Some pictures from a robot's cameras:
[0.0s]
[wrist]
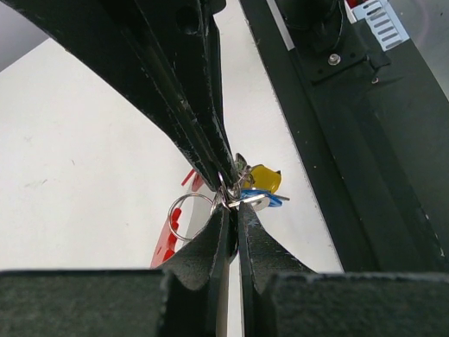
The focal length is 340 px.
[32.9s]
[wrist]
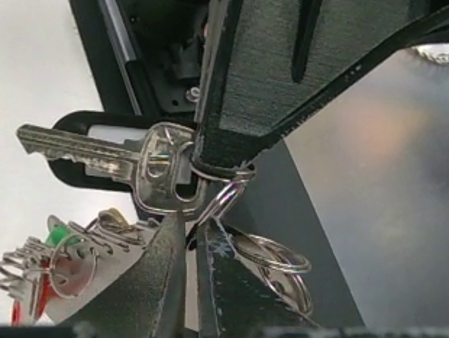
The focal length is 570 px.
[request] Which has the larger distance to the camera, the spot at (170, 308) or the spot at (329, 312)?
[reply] The spot at (329, 312)
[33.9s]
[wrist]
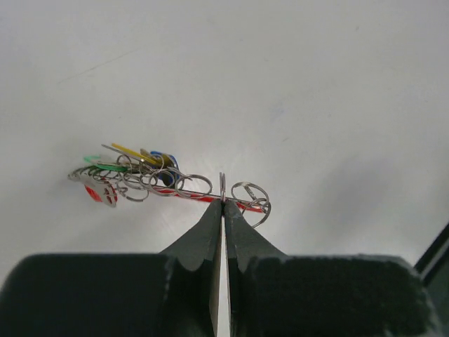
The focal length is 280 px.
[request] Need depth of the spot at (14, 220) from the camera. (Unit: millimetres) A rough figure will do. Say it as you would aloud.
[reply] Two hundred thirty-nine millimetres
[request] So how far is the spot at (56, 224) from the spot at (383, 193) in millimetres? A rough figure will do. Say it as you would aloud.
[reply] Four hundred eighteen millimetres
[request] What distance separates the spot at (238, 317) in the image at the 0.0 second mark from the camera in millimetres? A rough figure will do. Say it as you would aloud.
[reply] Three hundred eighty-four millimetres
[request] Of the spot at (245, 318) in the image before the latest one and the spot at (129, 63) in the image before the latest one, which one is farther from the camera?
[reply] The spot at (129, 63) in the image before the latest one
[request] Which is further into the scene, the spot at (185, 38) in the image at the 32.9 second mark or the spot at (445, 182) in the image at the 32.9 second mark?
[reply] The spot at (445, 182) in the image at the 32.9 second mark
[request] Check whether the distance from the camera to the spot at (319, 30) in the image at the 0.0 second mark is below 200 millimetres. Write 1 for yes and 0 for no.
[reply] 0
